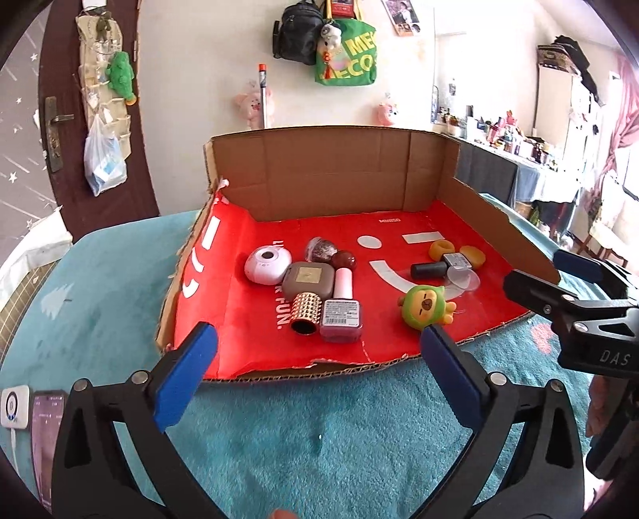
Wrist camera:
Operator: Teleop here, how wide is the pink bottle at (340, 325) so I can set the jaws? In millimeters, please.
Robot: 32 millimeters
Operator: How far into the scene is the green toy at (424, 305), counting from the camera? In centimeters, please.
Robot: 19.0 centimeters
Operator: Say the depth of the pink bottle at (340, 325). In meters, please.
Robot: 0.190 meters
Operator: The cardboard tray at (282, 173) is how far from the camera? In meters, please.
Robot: 0.328 meters
